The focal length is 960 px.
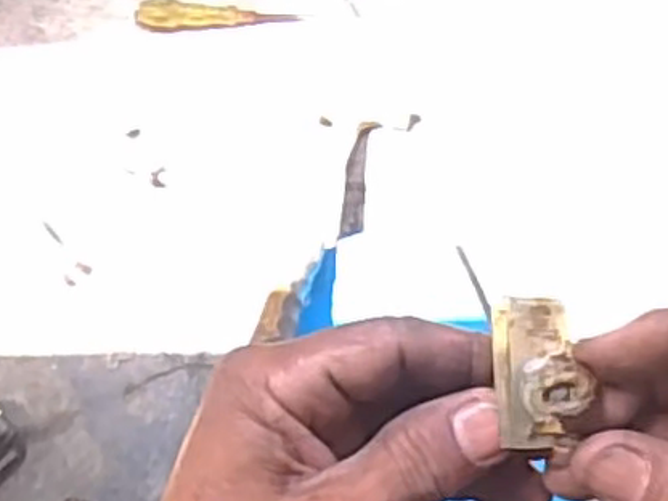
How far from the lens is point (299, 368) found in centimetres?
26.6

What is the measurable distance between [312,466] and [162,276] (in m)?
0.556

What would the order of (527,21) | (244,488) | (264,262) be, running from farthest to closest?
1. (527,21)
2. (264,262)
3. (244,488)

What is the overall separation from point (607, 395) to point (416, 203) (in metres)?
0.553

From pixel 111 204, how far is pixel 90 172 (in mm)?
38

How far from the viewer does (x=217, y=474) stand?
25.8 cm

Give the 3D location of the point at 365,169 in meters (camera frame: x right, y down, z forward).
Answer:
(0.027, -0.071, 0.832)

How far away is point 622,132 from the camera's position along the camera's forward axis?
78.5cm

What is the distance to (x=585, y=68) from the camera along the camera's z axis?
85.1 cm

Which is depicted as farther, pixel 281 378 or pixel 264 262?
pixel 264 262

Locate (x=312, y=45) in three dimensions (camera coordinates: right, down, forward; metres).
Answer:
(-0.021, -0.197, 0.908)

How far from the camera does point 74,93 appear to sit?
0.888 metres

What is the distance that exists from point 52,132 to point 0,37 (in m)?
0.161

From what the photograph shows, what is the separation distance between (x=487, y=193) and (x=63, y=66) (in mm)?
424

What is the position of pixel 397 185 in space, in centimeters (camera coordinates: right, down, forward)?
(5.4, -5.6, 82.1)

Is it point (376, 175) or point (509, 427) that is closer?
point (509, 427)

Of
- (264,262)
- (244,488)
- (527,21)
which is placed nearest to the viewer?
(244,488)

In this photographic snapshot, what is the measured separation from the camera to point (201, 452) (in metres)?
0.265

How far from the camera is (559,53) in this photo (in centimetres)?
86.8

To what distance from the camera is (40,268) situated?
31.50 inches

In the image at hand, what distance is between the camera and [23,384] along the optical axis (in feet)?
2.498

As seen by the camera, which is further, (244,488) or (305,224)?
(305,224)

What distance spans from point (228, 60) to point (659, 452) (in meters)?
0.722
